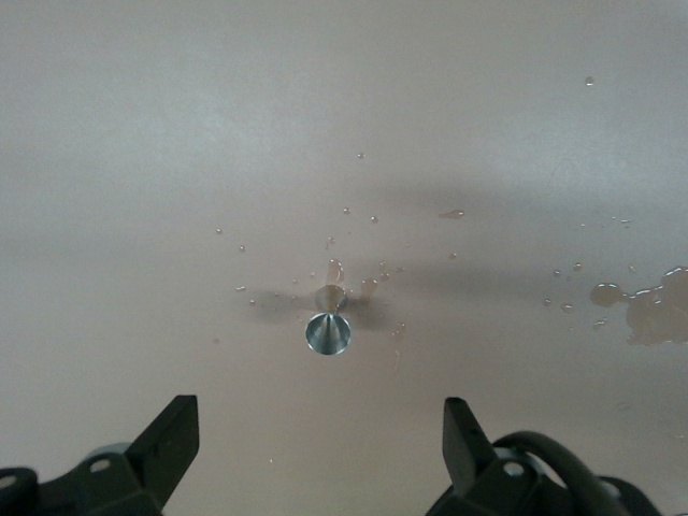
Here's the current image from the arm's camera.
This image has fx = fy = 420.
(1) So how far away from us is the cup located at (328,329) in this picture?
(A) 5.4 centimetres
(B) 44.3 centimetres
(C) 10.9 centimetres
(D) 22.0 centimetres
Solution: B
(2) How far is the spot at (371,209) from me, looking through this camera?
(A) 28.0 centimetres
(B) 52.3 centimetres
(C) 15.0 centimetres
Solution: B
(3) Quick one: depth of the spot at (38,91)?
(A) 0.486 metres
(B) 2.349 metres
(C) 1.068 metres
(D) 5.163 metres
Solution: A
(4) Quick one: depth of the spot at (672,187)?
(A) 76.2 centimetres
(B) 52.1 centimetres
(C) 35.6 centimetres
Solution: B
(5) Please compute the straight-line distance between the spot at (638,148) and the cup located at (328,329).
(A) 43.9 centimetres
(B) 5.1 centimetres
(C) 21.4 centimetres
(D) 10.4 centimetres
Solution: A
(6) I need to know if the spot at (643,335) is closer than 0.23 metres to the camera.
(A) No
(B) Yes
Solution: A
